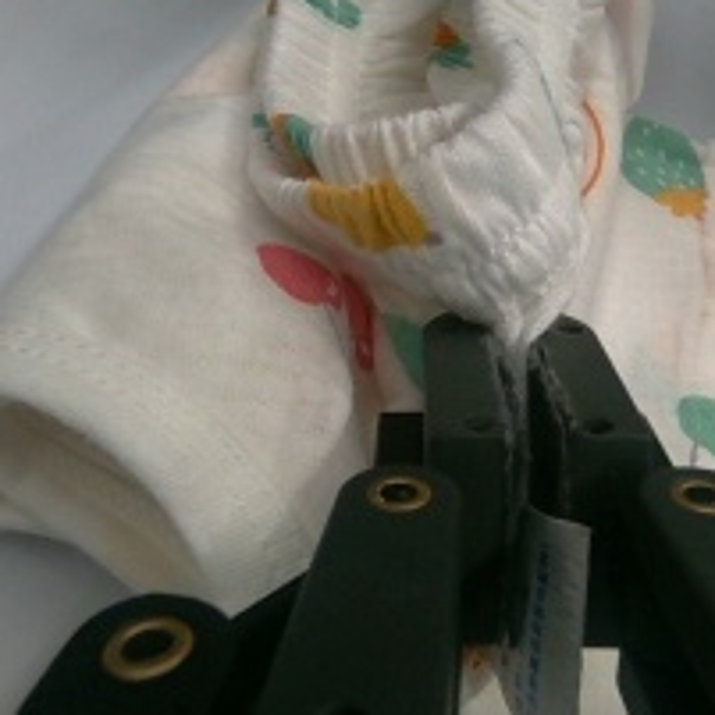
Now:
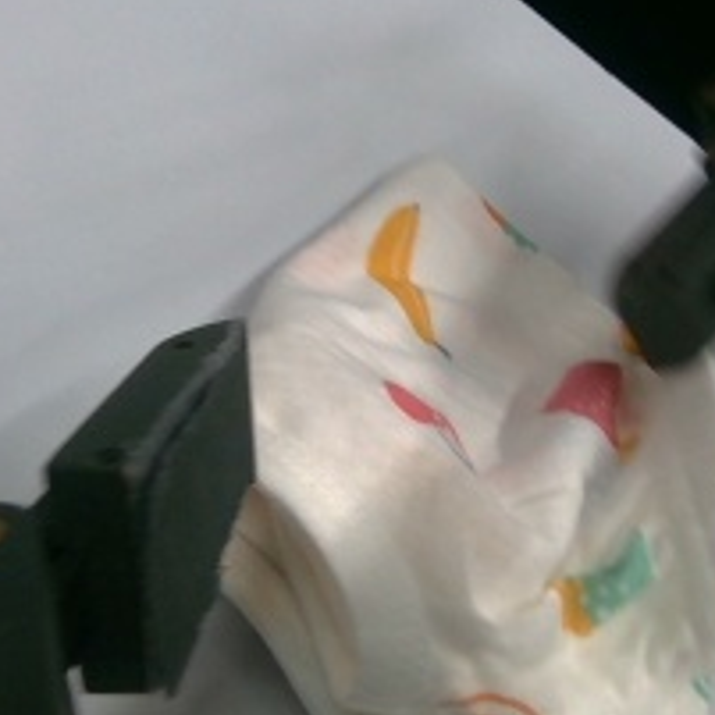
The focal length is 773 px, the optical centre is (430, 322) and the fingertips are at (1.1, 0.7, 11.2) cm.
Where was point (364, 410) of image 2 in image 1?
[223, 291]
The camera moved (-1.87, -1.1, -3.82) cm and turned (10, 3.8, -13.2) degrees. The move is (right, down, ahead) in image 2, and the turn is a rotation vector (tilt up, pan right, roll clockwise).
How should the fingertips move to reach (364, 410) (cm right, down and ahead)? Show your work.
Match in image 1: (223, 291)
Lens distortion: small
Corrected for the turn = (223, 291) rotated by (-10, -3.8, 13.2) degrees = (164, 372)
Shift in x = 164 - 364 = -200 px
Pixels from centre = 164 - 430 = -266 px
Depth = (focal length * move right - pixels from centre * move ahead) / shift = (773 * (-1.87) - (-266) * (-3.82)) / (-200) = (-1445.51 - 1016.12) / (-200) = -2461.63 / (-200) = 12.3 cm
Right of the camera = (x - centre x) * depth / focal length = (364 - 430) * 12.3 / 773 = -1.1 cm
Down from the camera = (y - centre y) * depth / focal length = (410 - 322) * 12.3 / 773 = 1.4 cm
From the fingertips = (right, down, depth) - fingertips = (-1.1, 1.4, 12.3) - (1.1, 0.7, 11.2) = (-2.2, 0.7, 1.1) cm
Between the fingers? maybe
